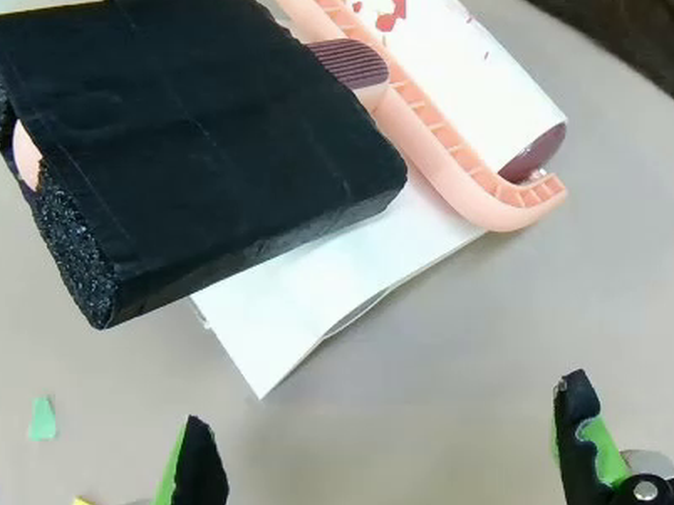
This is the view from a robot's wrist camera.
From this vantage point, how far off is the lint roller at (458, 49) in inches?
About 7.5 inches.

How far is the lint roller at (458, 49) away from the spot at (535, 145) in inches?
About 1.6 inches.

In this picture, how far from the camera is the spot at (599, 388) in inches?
About 9.0 inches.

